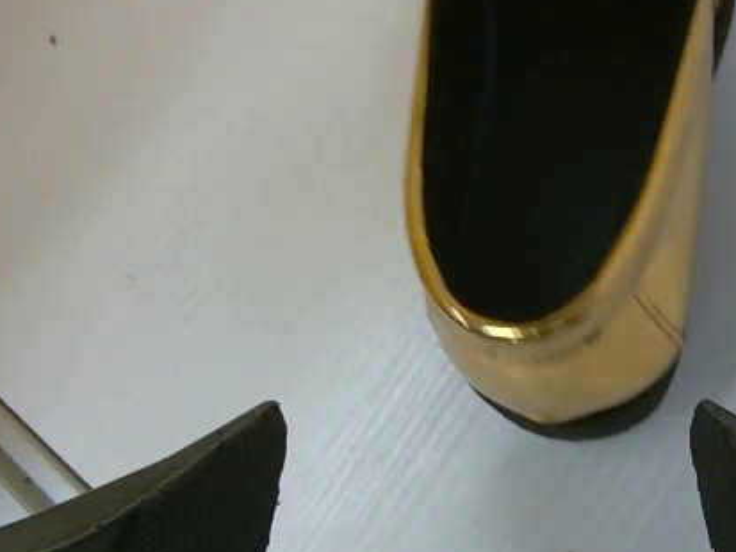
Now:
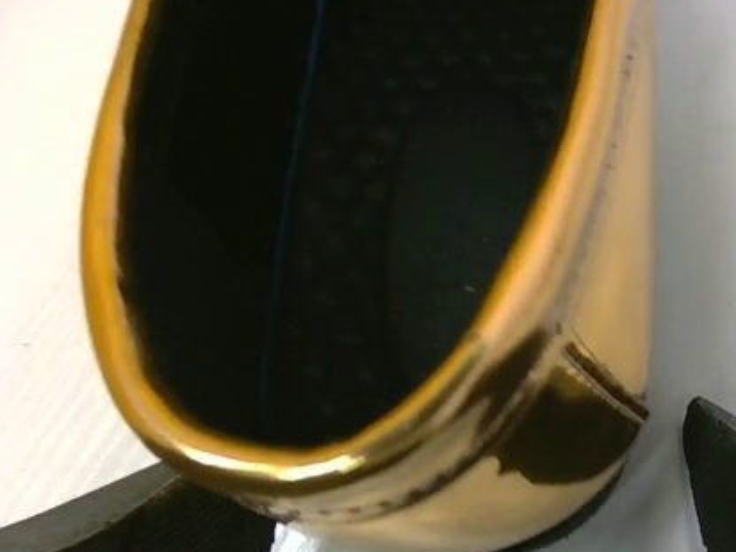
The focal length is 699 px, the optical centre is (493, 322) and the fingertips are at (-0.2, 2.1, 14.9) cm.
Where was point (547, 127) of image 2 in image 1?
[635, 166]
